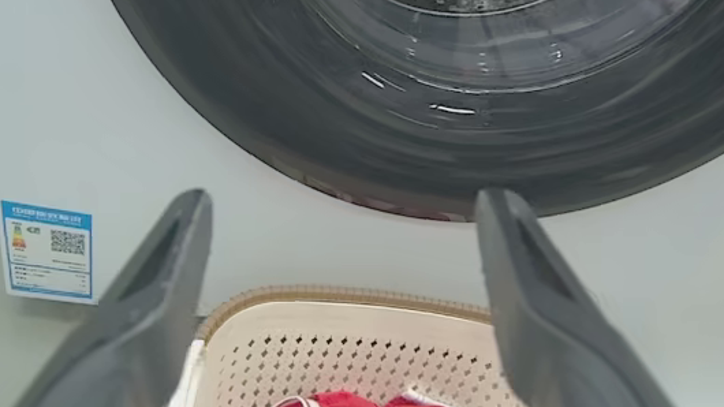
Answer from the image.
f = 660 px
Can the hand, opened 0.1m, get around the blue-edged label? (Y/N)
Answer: Y
